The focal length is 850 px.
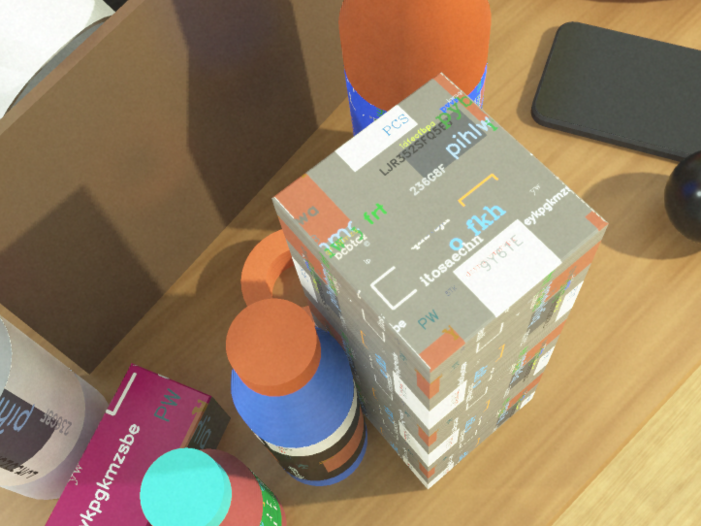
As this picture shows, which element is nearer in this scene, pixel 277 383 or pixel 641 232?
pixel 277 383

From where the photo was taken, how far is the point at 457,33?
313 mm

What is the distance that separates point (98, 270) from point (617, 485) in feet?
3.415

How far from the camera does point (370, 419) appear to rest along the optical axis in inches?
15.90

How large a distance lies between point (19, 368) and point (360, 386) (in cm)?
13.5

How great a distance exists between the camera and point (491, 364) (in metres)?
0.274

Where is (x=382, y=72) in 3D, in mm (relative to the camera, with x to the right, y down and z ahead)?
(12, -72, 324)

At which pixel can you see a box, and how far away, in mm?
(438,270), 235 mm

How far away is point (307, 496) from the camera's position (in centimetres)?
39.9

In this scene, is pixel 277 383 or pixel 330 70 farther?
pixel 330 70

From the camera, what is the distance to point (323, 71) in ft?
1.471

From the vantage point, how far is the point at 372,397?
347 mm

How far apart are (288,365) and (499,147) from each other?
9.6 centimetres

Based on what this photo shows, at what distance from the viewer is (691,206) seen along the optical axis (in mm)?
403

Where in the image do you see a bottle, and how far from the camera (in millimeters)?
(210, 504), 297 millimeters

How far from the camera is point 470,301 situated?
0.231 metres

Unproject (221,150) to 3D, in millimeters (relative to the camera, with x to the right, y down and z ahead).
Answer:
(-62, -54, 412)

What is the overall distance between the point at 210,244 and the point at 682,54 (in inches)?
11.01

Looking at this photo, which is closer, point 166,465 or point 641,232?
point 166,465
